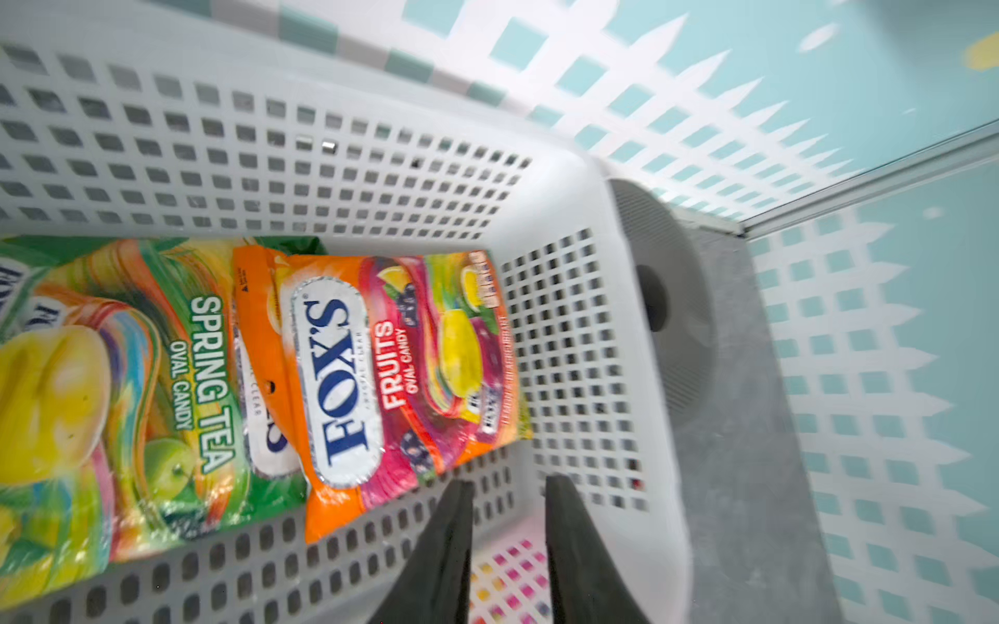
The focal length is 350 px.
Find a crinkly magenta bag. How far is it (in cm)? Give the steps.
Pixel: (380, 349)
Endpoints: (265, 398), (508, 322)
Size in pixels = sqrt((508 - 265)^2 + (398 - 322)^2) = 255 px
Physical size: about 15.2 cm
Depth = focal length * physical size / size in pixels = 350 * 15.2 / 255 = 20.9 cm
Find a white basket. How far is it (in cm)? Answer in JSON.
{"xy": [175, 126], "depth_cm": 13.3}
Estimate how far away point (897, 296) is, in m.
0.513
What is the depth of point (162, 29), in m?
0.112
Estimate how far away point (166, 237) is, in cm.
16.5
